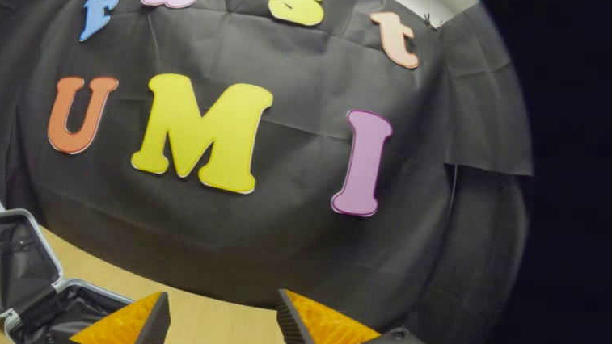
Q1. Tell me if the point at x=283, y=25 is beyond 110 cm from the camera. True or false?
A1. False

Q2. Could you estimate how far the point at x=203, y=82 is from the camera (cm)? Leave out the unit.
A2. 73.2

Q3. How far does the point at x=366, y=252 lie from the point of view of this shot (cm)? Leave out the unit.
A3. 82.4

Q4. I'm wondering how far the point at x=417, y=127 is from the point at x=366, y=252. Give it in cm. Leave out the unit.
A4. 49.8

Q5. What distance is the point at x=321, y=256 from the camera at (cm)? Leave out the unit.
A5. 79.4

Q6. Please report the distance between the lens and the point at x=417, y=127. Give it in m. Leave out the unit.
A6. 0.859

